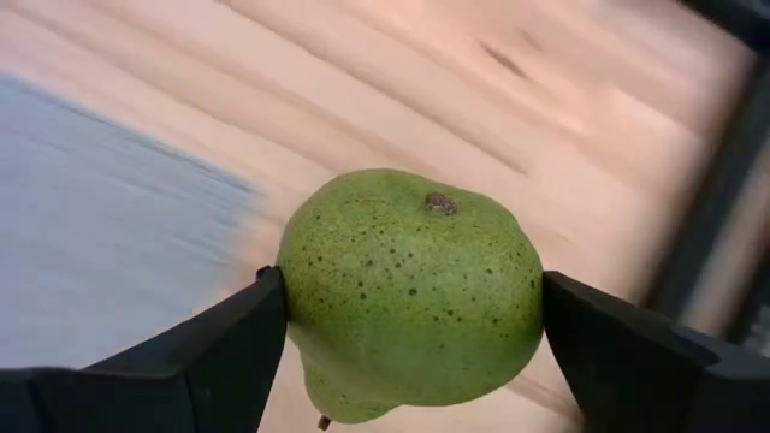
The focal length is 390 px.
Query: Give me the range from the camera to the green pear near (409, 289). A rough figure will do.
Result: Approximately 87 mm.
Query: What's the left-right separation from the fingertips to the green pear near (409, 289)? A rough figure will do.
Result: Left: 4 mm.
